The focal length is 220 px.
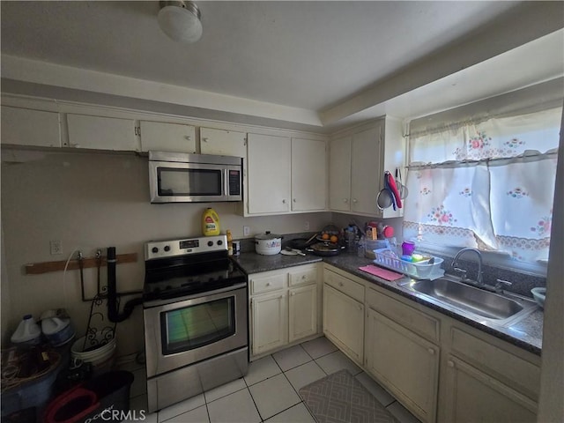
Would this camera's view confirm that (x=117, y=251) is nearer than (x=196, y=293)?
No

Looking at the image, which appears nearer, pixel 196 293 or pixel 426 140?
pixel 196 293

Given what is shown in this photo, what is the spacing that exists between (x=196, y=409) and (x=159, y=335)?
2.05 ft

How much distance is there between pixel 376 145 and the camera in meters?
2.11

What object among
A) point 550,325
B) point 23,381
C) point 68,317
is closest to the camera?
point 550,325

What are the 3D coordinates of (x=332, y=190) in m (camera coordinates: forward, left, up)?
(2.67, -0.60, 0.25)

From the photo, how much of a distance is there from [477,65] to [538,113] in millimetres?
593

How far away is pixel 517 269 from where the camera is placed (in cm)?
151

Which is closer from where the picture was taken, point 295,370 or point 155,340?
point 155,340

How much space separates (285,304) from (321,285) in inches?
16.7

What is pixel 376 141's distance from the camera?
2.11 meters

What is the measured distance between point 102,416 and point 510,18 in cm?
318

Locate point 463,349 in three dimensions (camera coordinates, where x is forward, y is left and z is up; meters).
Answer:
(1.23, -0.99, -0.76)

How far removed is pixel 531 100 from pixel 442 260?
1.21 metres

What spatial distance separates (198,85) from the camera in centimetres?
171

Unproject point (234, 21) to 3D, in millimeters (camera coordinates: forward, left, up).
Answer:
(1104, 232, 934)

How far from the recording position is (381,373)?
174 centimetres

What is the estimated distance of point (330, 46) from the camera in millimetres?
1282

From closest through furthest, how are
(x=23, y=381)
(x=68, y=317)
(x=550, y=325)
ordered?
(x=550, y=325) < (x=23, y=381) < (x=68, y=317)

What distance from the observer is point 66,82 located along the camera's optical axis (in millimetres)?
1435

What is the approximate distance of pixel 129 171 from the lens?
2014 millimetres

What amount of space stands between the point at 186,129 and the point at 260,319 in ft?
6.00

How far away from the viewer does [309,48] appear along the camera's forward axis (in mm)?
1307
